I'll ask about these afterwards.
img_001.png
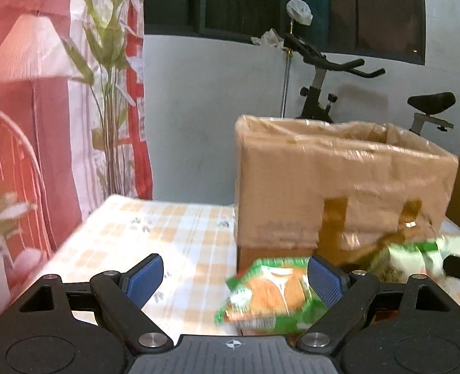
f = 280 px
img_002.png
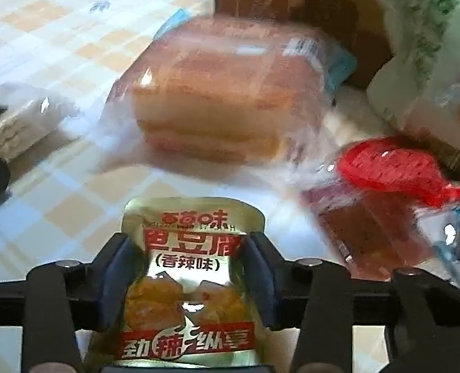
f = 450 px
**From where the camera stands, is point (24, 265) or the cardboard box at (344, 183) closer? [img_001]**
cardboard box at (344, 183)

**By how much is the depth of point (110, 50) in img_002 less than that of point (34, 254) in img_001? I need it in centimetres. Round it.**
12

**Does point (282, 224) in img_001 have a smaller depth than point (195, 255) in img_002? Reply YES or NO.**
NO

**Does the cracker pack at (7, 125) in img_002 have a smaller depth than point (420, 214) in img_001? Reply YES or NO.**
YES

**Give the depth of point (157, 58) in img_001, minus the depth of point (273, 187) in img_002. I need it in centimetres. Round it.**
90

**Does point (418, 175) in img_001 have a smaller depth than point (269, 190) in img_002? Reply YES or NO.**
NO

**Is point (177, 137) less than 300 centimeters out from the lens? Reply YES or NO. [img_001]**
YES

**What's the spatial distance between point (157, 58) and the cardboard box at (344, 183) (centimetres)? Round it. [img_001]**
109

